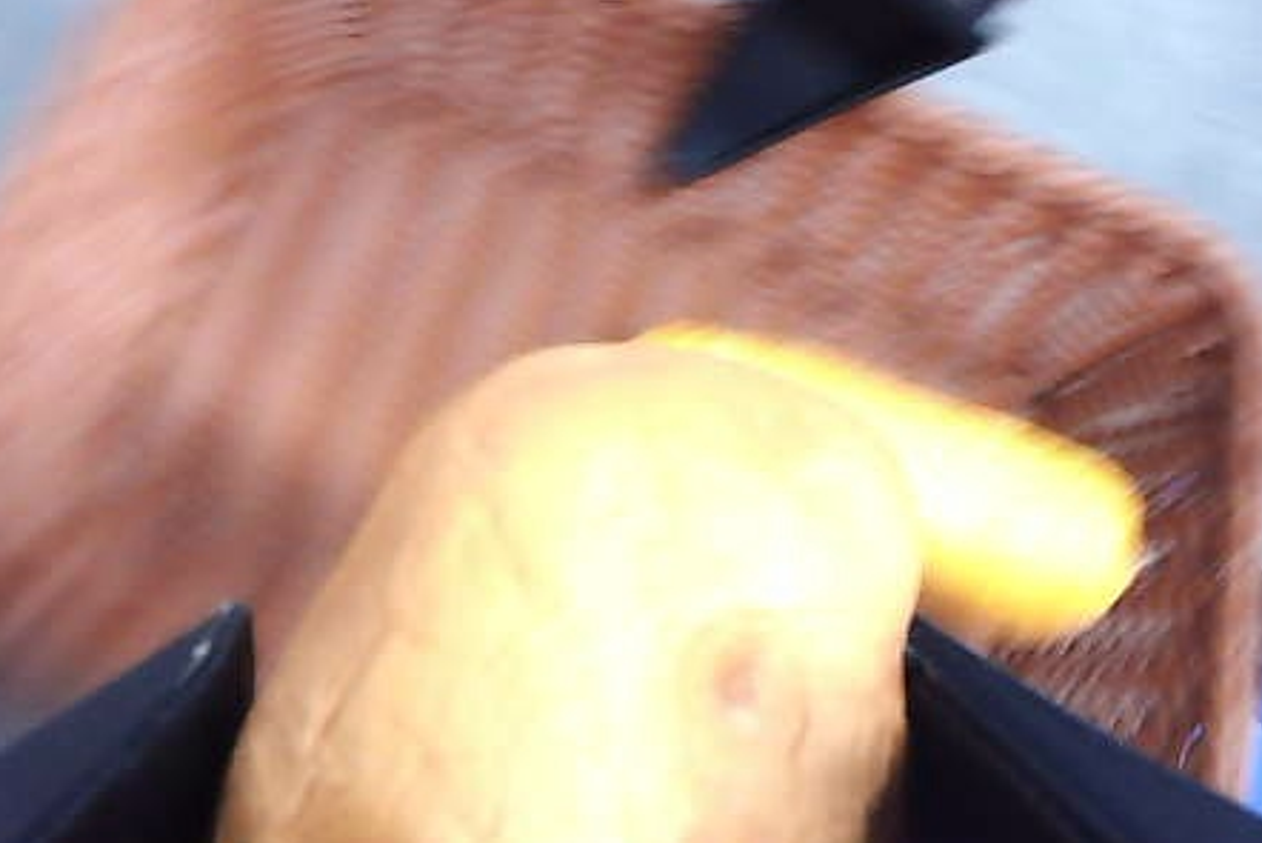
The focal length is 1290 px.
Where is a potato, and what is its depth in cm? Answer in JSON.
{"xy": [561, 787], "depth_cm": 9.9}
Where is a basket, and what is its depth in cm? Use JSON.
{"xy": [338, 167], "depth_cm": 42.1}
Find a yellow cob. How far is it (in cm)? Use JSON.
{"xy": [1029, 515], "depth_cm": 29.9}
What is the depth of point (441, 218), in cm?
41.2
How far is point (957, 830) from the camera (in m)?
0.11
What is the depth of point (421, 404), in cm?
37.6
